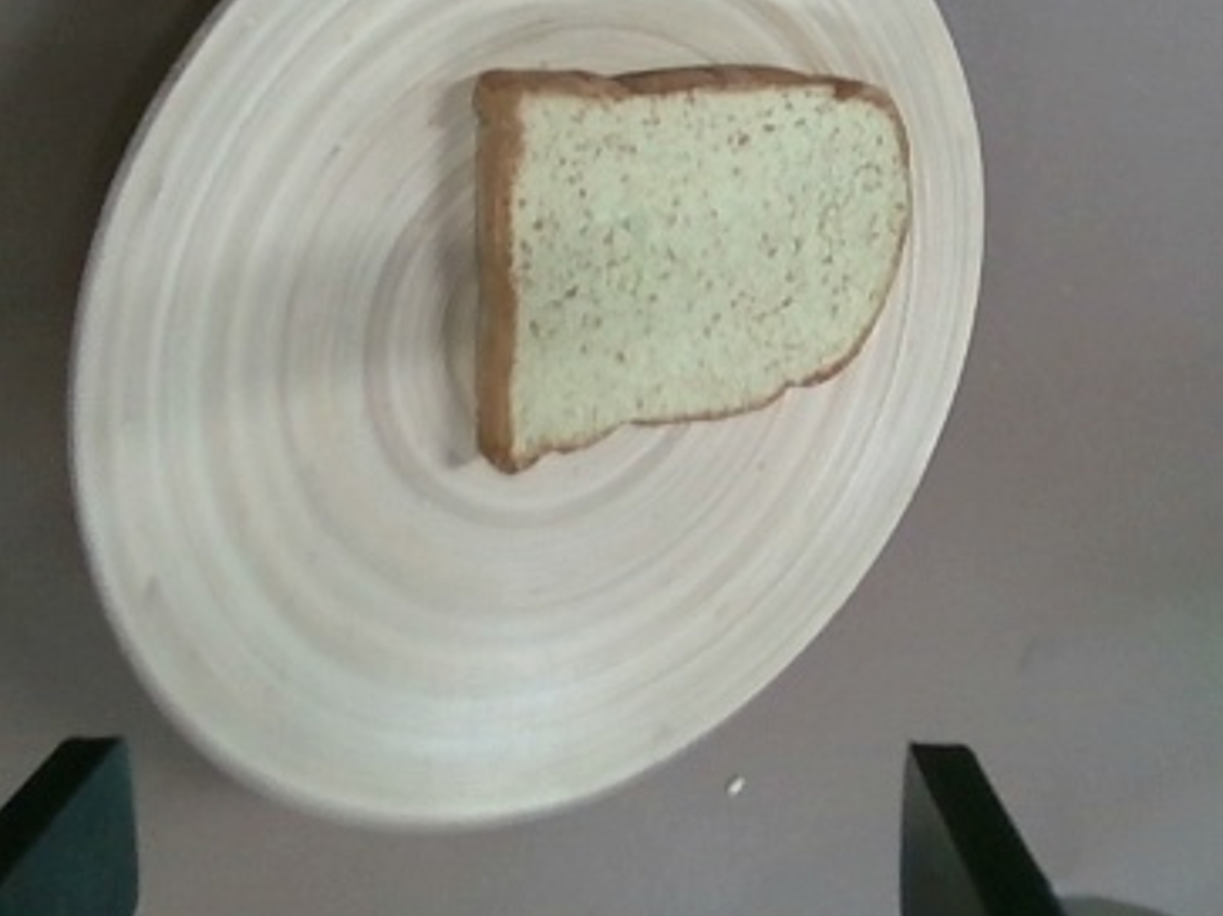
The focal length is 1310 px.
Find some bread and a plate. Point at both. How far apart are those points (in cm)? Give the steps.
Bread: pixel (692, 230), depth ≈ 38.0 cm
Plate: pixel (399, 631), depth ≈ 38.4 cm
Difference across the image ≈ 14.5 cm
Depth difference = 38.4 - 38.0 = 0.4 cm
Total distance = sqrt(difference across the image^2 + depth difference^2) = sqrt(14.5^2 + 0.4^2) = 14.5 cm
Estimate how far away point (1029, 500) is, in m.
0.599
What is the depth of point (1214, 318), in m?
0.643
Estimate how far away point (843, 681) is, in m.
0.561
